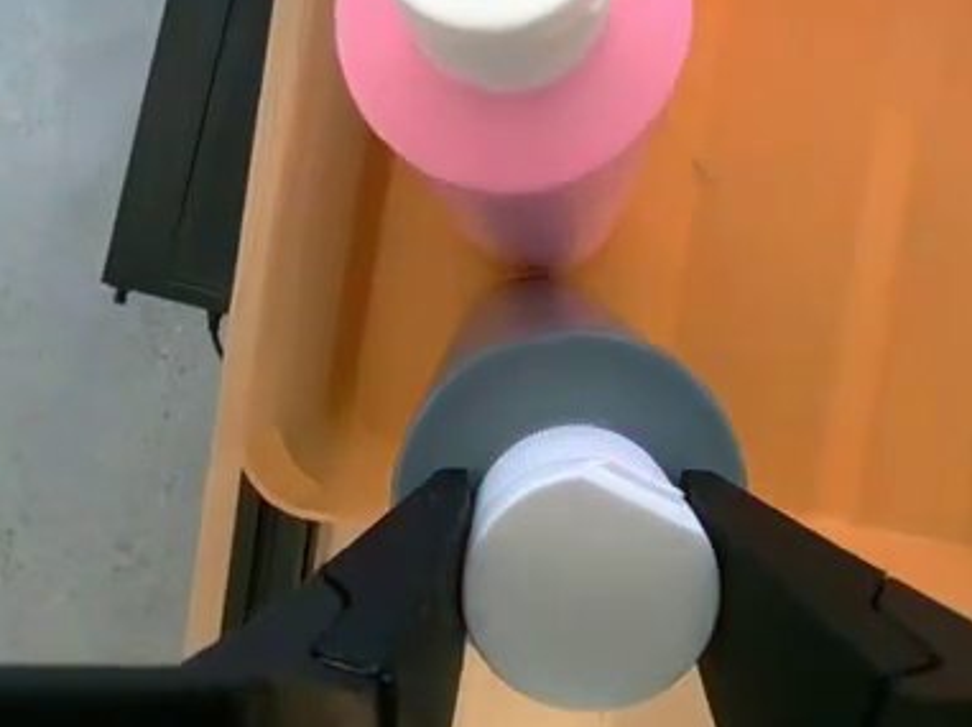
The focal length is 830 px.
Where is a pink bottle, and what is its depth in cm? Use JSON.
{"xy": [514, 1], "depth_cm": 7.9}
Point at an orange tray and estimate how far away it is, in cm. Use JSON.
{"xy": [937, 251], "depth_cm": 23.2}
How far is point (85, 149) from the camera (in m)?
1.12
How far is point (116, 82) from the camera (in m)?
1.11
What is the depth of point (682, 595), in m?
0.09
